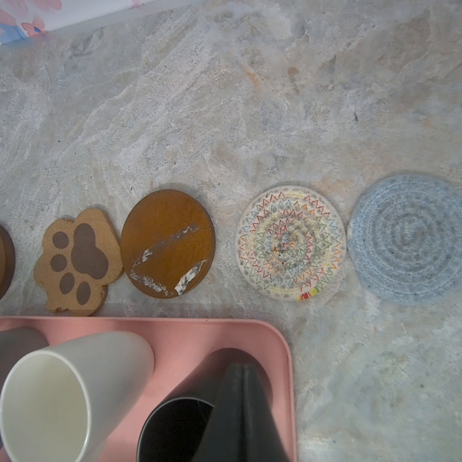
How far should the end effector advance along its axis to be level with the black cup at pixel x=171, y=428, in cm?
5.7

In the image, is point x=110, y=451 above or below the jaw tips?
below

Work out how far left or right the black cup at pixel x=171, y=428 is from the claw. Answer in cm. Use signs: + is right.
-6.0

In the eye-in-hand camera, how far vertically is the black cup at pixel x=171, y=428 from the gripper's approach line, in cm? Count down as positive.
13.7

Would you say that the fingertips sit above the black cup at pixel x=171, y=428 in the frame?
yes

